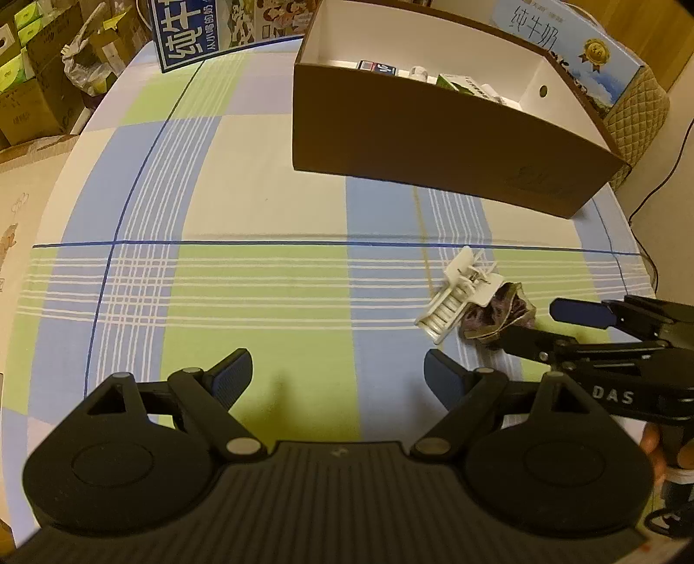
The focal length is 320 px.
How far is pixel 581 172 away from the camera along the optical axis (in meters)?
0.254

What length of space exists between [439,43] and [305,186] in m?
0.311

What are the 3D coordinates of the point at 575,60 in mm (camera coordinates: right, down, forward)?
(391, -355, 333)

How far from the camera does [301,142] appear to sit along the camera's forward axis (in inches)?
10.62

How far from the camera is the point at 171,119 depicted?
323mm

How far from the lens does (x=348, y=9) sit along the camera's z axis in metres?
0.327

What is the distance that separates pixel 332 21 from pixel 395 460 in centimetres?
48.3

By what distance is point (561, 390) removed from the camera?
0.077m

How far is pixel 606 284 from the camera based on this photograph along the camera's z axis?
298mm

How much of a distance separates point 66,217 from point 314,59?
1.111ft

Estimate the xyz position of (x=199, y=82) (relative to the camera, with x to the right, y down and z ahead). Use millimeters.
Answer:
(-192, -265, 358)

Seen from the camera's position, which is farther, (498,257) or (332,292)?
(498,257)

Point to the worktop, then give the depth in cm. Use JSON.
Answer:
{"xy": [260, 208], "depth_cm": 28.3}

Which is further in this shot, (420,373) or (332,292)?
(332,292)

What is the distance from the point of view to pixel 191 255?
25.6 cm

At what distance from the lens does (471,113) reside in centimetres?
22.1

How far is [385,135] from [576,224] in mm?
281

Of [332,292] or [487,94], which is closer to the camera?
[332,292]
